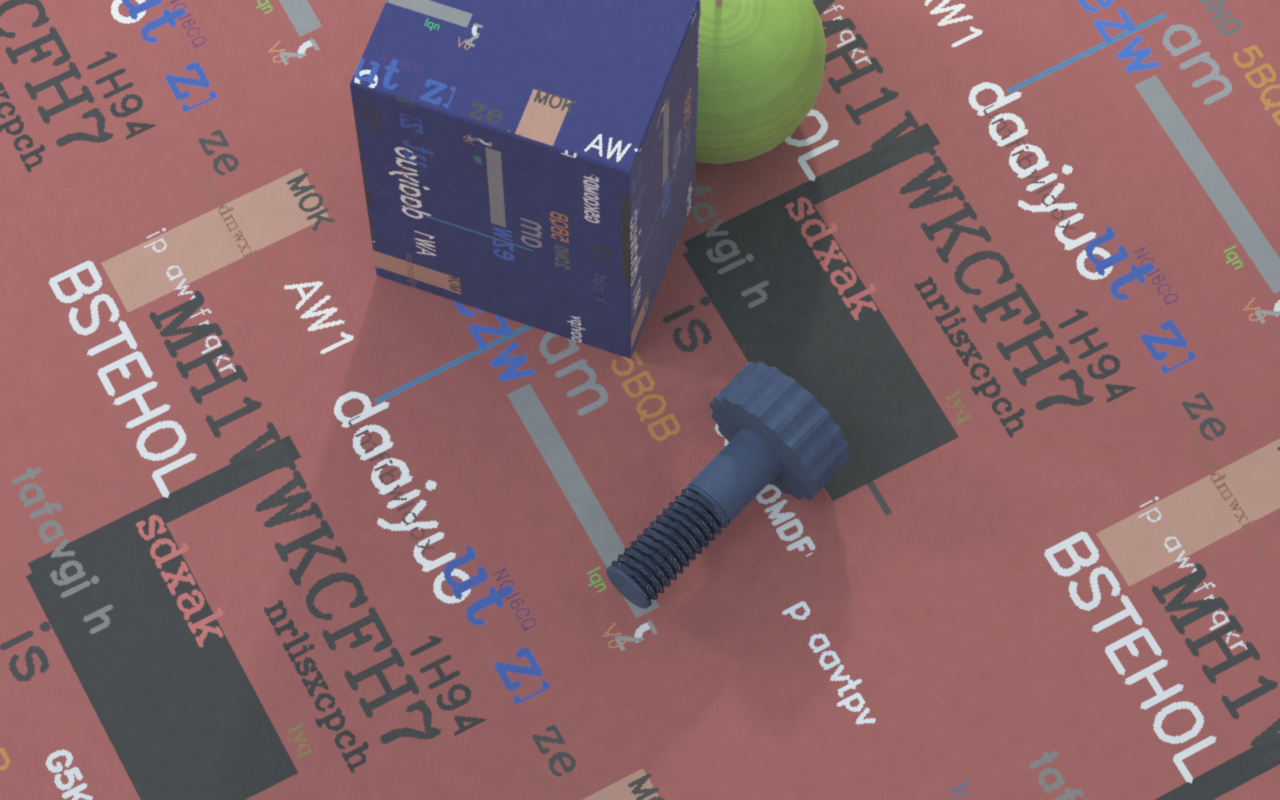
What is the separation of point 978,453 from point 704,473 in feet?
0.337

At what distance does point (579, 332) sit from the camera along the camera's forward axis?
4.488 ft

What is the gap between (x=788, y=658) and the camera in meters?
1.329

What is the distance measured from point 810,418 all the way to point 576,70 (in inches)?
5.86

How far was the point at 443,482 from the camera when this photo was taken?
135.5 cm

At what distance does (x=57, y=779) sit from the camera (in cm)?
131.2

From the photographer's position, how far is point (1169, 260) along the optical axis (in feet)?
4.558

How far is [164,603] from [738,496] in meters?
0.200

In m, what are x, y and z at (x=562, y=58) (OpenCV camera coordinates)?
(-0.025, -0.110, 1.258)

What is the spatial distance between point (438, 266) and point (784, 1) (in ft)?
0.495

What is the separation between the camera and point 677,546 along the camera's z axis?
1.312 metres

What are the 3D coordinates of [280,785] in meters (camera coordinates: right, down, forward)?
(-0.120, 0.129, 1.311)

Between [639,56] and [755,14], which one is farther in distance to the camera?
[755,14]

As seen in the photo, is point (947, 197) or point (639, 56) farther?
point (947, 197)

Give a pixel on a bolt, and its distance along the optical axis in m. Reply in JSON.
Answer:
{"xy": [753, 458], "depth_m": 1.323}

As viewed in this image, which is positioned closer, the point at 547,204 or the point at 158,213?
the point at 547,204

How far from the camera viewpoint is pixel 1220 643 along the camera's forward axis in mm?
1332

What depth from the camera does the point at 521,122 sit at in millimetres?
1248
